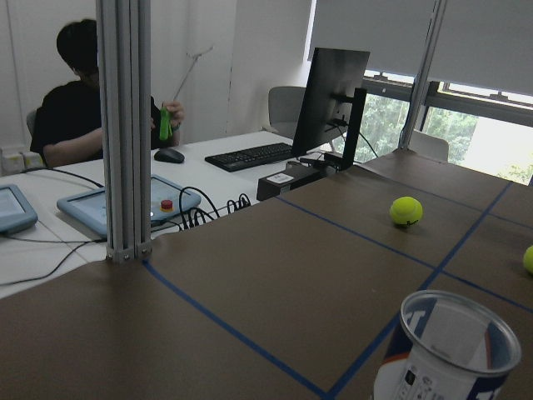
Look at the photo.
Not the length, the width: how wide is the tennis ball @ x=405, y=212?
around 7.2 cm
